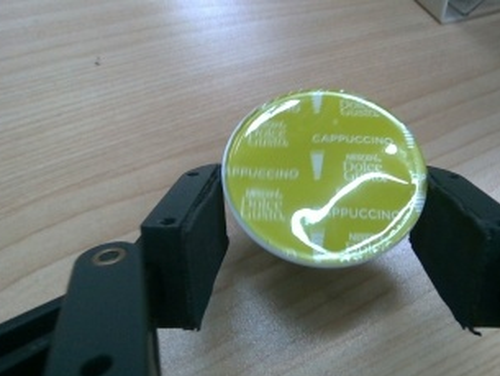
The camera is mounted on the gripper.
breadth of the lime capsule at 323,169	4.9 centimeters
the lime capsule at 323,169 depth estimate	8.6 centimeters
